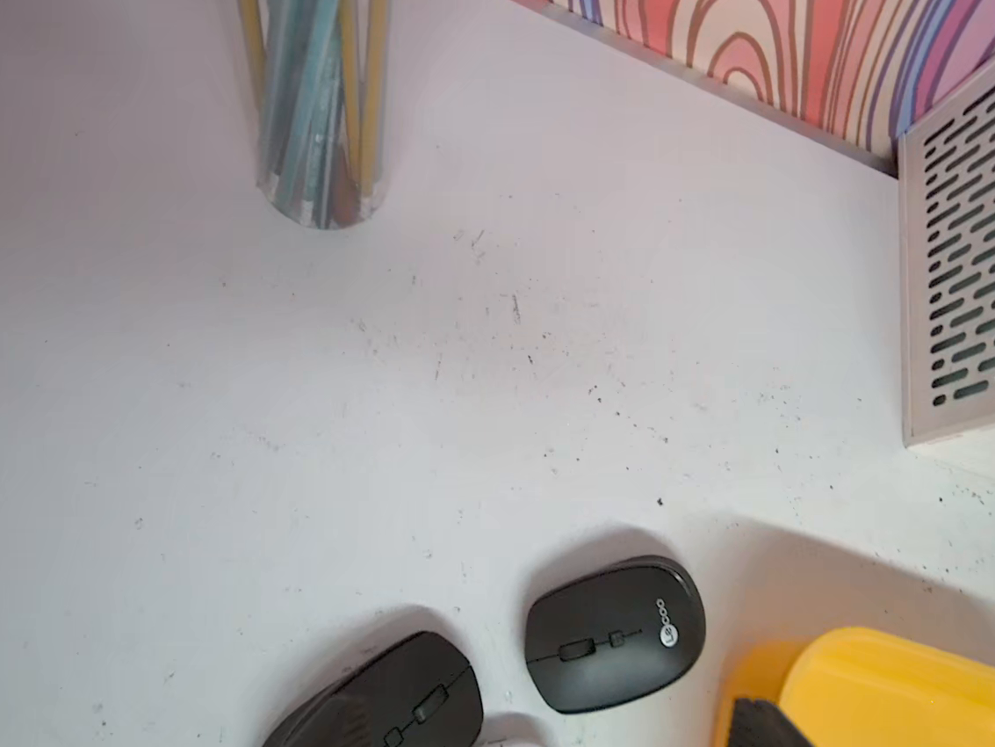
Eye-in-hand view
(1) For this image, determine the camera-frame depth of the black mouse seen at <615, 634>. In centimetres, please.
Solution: 28.2 cm.
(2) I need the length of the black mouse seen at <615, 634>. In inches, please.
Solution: 3.6 in.
